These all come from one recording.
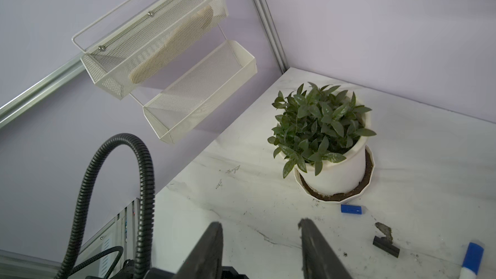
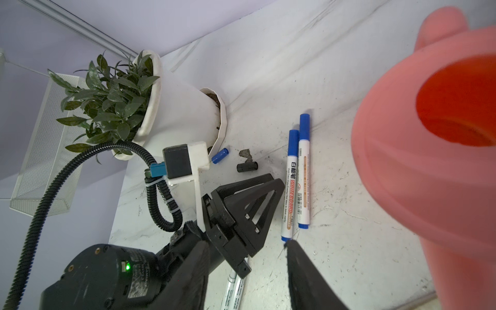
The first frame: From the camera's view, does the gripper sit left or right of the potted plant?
left

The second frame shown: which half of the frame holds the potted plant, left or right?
left

